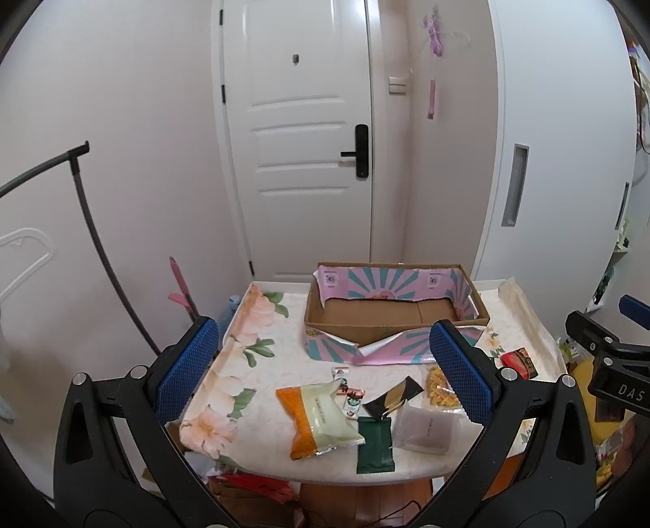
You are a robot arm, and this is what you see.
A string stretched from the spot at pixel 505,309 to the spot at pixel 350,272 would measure 40 cm.
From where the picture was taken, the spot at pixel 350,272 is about 52 cm away.
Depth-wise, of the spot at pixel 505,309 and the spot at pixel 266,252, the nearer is the spot at pixel 505,309.
